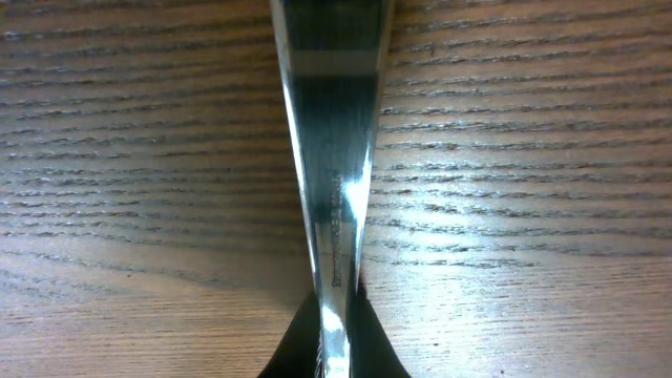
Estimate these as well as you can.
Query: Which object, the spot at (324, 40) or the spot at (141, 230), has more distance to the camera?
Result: the spot at (141, 230)
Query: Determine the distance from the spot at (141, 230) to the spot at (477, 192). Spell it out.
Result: seventy-nine millimetres
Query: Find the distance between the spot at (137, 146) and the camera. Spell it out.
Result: sixty-nine millimetres
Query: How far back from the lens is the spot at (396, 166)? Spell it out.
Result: seventy-two millimetres
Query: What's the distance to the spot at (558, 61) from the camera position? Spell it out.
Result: sixty millimetres
